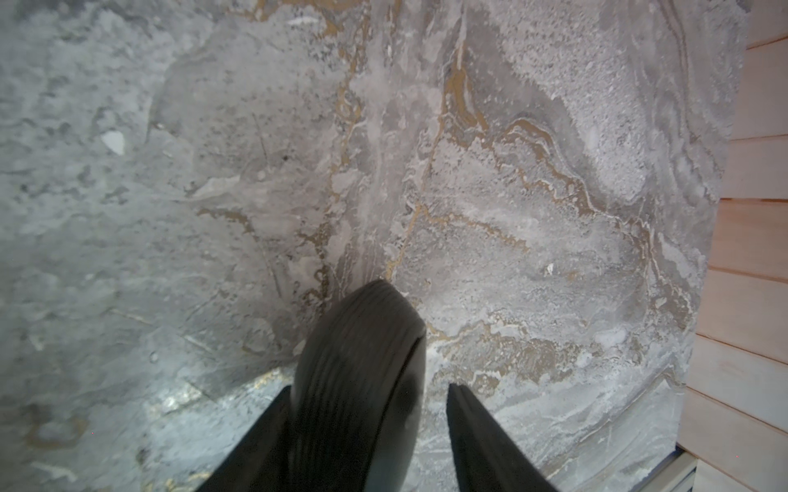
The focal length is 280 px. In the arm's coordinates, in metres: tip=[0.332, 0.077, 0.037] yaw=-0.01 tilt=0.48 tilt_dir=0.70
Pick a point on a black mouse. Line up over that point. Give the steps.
Black mouse: at (362, 361)
Going straight down, the gripper lands at: (356, 356)
Error right in the picture ≈ -0.011 m (measured in the arm's xy plane; from this camera angle, the point appears right of the landing spot)
Error up in the picture ≈ 0.024 m
Picture right, in the arm's axes = (cos(yaw), sin(yaw)) = (cos(-0.01), sin(-0.01)) = (1.000, -0.010)
Picture up, in the arm's axes = (-sin(yaw), cos(yaw)) = (0.010, 1.000)
Move = error right · picture right + error up · picture up = -0.011 · (1.000, -0.010) + 0.024 · (0.010, 1.000) = (-0.011, 0.024) m
Goal = tip + move = (0.332, 0.077) + (-0.011, 0.024) = (0.321, 0.101) m
Distance to move = √((-0.011)² + 0.024²) = 0.026 m
Lined up to begin with (within 0.02 m)? 0.026 ≥ 0.02, so no
